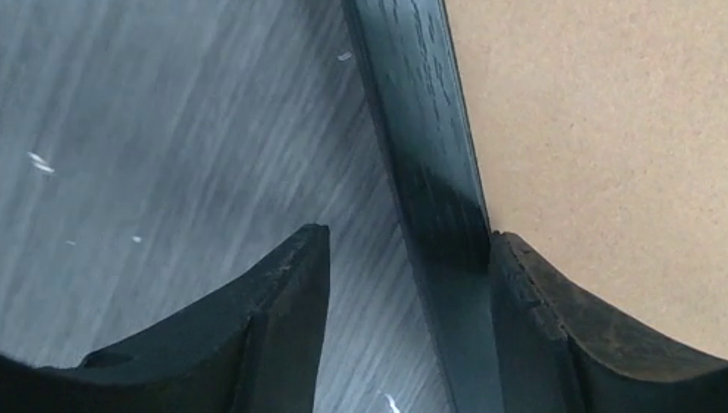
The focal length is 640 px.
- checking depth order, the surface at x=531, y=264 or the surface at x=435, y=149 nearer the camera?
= surface at x=531, y=264
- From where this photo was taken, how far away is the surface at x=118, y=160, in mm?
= 157
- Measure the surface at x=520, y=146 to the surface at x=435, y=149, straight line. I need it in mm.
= 23
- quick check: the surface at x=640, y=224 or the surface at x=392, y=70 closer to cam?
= surface at x=392, y=70
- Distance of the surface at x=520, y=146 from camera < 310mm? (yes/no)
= Yes.
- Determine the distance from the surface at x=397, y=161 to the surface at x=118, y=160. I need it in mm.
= 68
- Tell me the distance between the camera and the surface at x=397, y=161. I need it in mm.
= 139
